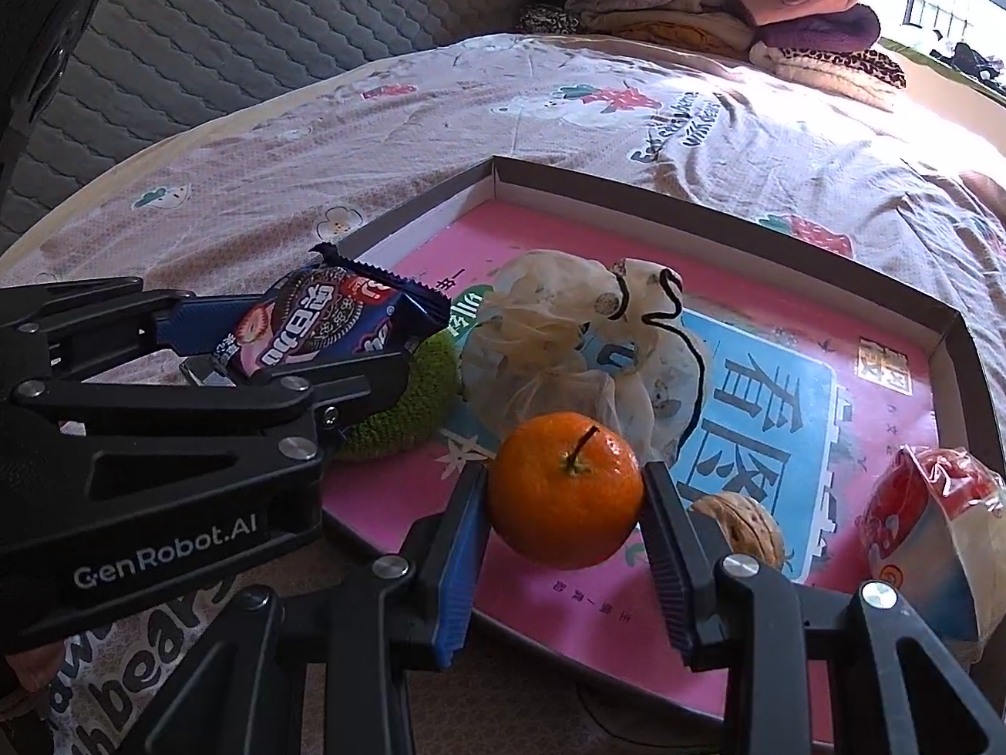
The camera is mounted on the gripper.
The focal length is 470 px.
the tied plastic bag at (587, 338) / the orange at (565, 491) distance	6.4 cm.
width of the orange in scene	3.6 cm.
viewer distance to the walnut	11.2 cm.
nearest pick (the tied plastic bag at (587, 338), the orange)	The orange.
